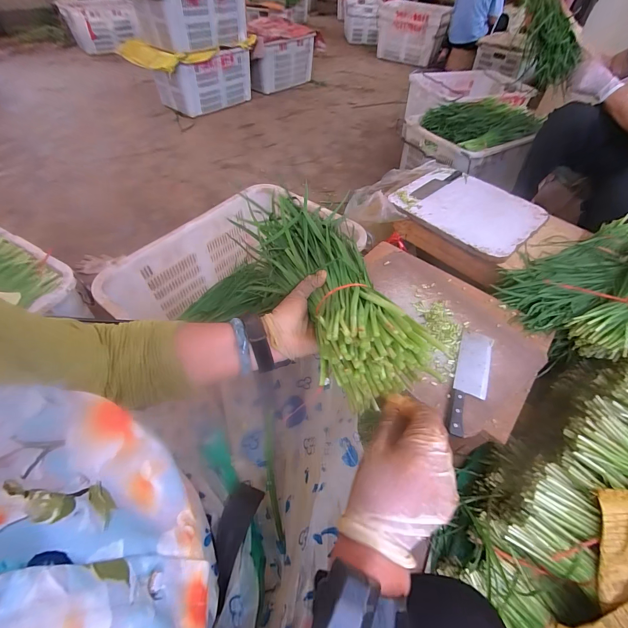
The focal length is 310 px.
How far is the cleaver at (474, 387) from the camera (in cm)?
66.4
